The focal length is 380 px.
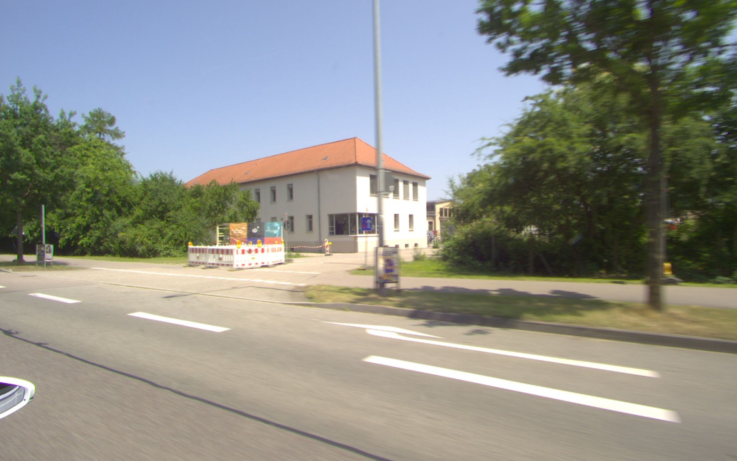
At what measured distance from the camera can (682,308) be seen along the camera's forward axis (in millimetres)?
7377

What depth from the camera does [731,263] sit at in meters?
12.4

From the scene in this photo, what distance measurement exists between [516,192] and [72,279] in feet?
59.7

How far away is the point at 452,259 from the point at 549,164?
810 cm

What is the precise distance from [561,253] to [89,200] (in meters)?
38.4

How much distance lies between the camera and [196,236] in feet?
96.5

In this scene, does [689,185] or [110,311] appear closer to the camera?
[110,311]

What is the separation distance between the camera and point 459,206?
2612cm

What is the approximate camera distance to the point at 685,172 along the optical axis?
11.4 meters

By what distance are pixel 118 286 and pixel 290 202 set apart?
3074cm

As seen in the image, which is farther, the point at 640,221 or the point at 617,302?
the point at 640,221

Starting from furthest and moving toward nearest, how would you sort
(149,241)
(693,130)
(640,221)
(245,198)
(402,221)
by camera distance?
(402,221) → (245,198) → (149,241) → (640,221) → (693,130)

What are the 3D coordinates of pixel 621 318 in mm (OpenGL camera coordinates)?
(4400, -1475, -6546)

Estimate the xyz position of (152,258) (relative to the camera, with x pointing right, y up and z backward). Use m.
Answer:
(-15.58, -1.90, -27.26)

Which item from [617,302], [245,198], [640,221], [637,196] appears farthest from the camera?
[245,198]

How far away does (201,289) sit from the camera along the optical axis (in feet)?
38.4

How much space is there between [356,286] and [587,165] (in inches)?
348

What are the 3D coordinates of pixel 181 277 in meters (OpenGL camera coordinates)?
(-7.46, -1.81, -15.09)

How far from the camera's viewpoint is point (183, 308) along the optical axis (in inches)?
337

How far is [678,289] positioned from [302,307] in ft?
31.3

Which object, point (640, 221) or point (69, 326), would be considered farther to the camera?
point (640, 221)

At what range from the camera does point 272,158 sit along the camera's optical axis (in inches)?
2119

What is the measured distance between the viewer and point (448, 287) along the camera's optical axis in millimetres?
11145
